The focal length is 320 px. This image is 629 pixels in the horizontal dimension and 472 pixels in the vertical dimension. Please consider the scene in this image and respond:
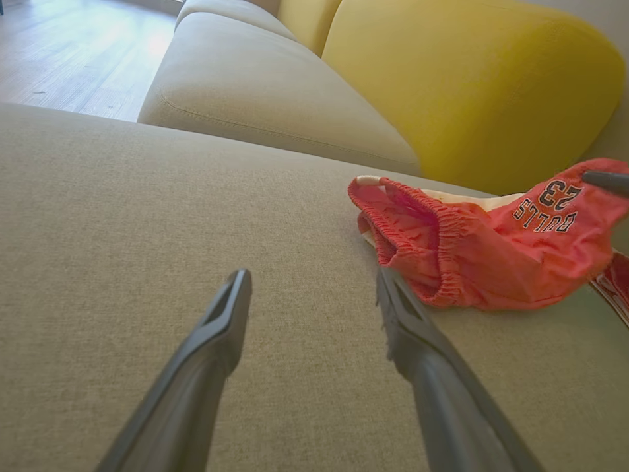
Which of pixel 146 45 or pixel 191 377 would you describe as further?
pixel 146 45

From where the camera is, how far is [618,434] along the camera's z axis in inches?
8.75

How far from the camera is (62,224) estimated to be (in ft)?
0.65

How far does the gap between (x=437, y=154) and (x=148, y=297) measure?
0.67 m

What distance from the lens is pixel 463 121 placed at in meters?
0.66

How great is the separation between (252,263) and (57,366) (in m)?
0.12

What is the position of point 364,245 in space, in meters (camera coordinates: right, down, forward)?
(0.043, 0.008, 0.280)

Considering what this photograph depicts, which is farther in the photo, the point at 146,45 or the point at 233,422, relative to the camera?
the point at 146,45

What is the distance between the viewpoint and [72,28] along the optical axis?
161.0 centimetres

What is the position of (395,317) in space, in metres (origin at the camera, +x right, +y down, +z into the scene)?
(0.021, 0.021, 0.084)

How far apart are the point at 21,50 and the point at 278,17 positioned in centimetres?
142.9

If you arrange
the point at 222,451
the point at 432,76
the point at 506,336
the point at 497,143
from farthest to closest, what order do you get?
the point at 432,76
the point at 497,143
the point at 506,336
the point at 222,451

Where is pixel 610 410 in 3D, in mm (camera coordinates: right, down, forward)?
(219, 130, 235)

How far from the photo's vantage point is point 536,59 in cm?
56.6

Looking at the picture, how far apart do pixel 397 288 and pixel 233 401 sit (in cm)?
10.8

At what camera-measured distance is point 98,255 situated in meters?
0.19

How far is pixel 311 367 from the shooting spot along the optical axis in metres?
0.18

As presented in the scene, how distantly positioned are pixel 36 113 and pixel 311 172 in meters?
0.28

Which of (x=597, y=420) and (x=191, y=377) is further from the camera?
(x=597, y=420)

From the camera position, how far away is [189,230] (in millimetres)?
228

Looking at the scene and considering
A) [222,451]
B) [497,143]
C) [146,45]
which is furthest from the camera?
[146,45]

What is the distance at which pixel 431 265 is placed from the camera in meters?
0.23

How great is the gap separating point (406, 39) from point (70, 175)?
35.19 inches
